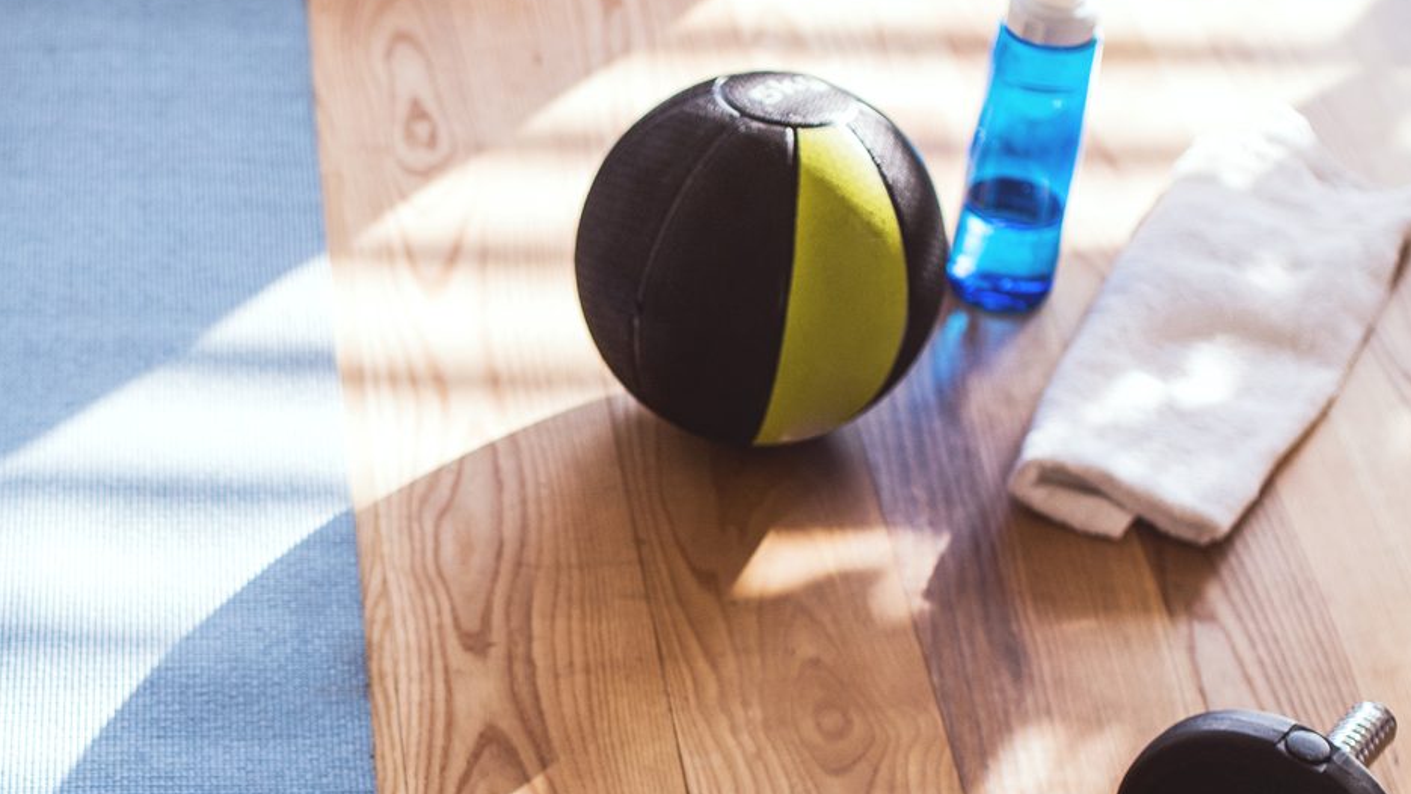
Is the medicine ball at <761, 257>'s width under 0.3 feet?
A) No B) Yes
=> A
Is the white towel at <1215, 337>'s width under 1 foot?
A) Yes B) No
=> A
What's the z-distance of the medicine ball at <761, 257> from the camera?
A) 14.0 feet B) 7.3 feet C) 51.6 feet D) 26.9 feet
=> B
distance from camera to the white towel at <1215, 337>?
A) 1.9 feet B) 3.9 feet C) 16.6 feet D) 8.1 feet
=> D
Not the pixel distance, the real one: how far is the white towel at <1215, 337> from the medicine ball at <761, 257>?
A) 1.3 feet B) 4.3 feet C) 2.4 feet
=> A
